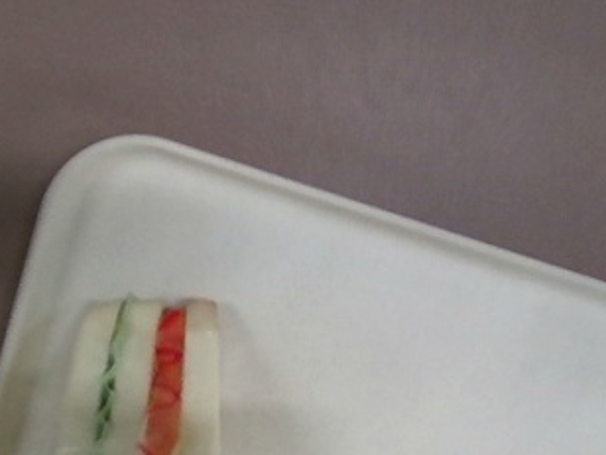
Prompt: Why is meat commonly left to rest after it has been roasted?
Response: Resting allows the juices to redistribute, so that the meat stays moist when it is carved.

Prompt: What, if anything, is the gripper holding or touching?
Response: Nothing that is visible.

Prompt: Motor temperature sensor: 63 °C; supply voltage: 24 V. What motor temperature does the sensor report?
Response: 63 °C.

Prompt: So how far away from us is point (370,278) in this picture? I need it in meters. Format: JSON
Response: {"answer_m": 0.283}

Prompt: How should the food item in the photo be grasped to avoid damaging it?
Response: Gently, with light, even pressure.

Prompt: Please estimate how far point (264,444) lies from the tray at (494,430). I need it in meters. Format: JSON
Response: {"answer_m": 0.089}

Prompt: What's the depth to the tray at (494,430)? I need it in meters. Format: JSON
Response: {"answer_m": 0.294}

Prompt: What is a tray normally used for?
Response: A tray is normally used for carrying or serving food and other items.

